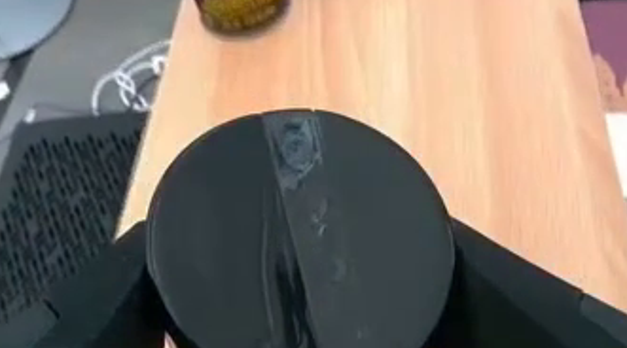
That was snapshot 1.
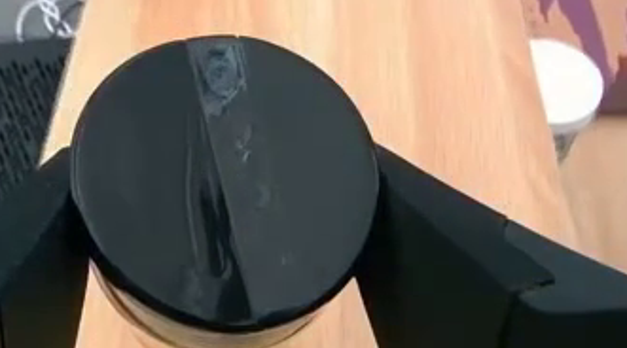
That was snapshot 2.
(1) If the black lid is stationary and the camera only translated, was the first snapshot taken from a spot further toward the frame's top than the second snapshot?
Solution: yes
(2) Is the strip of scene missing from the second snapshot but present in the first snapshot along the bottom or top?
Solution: top
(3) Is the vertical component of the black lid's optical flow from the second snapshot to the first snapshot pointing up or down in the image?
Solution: down
